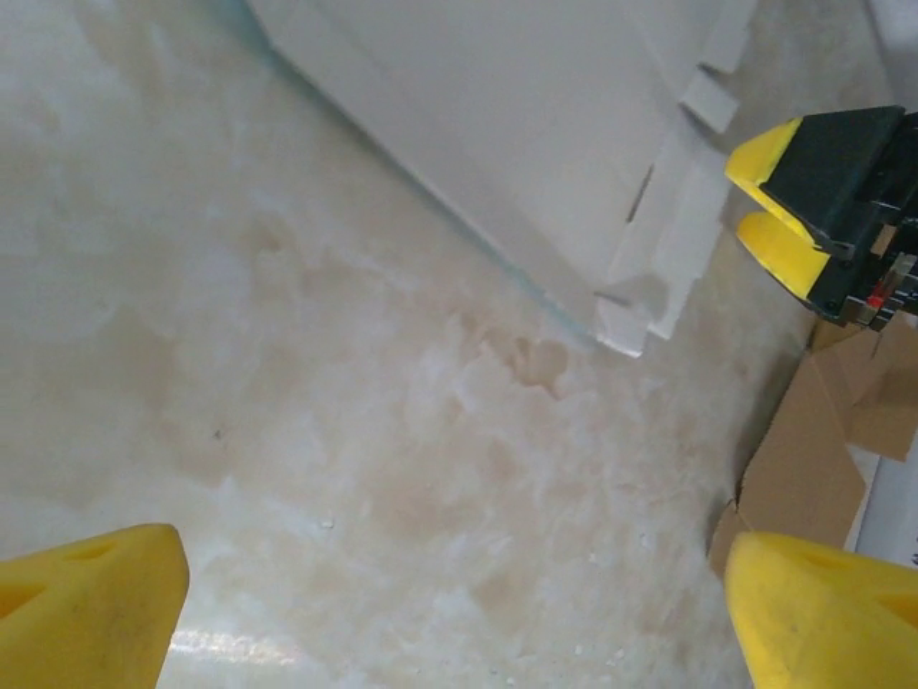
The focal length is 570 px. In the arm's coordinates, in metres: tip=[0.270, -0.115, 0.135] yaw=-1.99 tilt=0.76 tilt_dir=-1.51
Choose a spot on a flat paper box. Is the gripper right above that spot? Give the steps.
Flat paper box: pixel (501, 129)
Going straight down, the gripper lands at: (214, 413)
Offset right in the image ~ 0.126 m
Offset up in the image ~ 0.110 m
Image right, in the arm's axes = (cos(yaw), sin(yaw)) = (cos(-1.99), sin(-1.99)) = (-0.407, -0.913)
Image up, in the arm's axes = (-sin(yaw), cos(yaw)) = (0.913, -0.407)
Move = offset right * image right + offset up * image up = 0.126 * (-0.407, -0.913) + 0.110 * (0.913, -0.407) = (0.049, -0.160) m
Goal = tip + move = (0.270, -0.115) + (0.049, -0.160) = (0.319, -0.275) m
Length of the move = sqrt(0.049**2 + (-0.160)**2) = 0.167 m
Lined up (within 0.02 m)? 0.167 >= 0.02, so no
